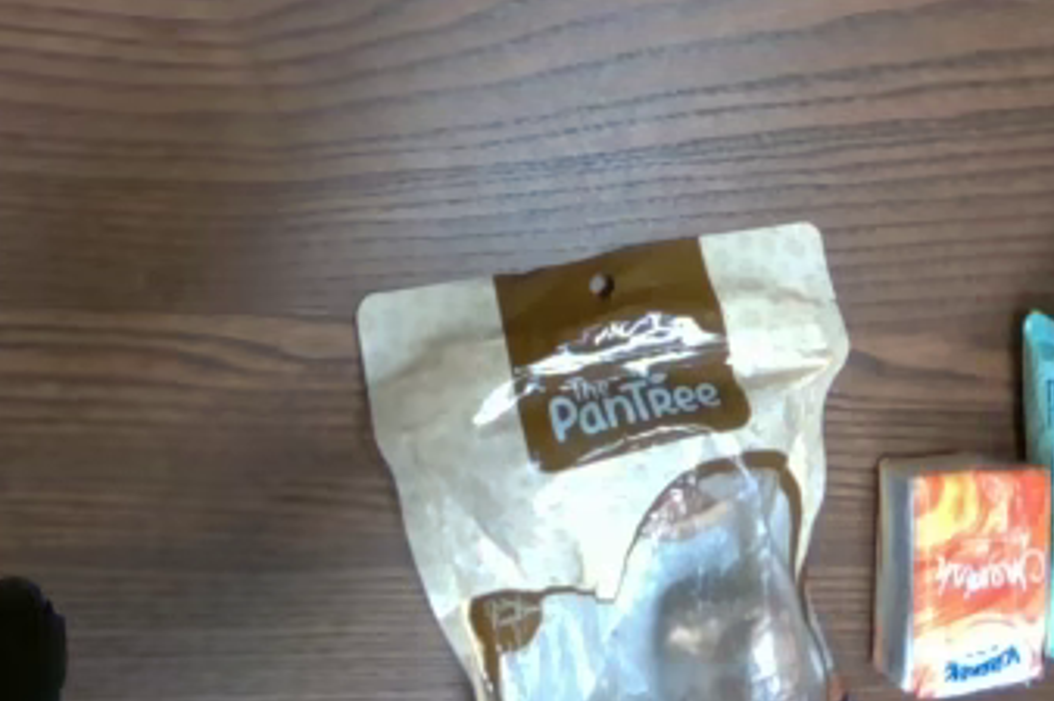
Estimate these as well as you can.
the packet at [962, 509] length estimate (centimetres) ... 7.9
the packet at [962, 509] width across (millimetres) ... 55
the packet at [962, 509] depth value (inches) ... 13.0
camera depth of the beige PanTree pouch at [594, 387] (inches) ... 12.1
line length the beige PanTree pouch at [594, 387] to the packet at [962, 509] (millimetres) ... 131
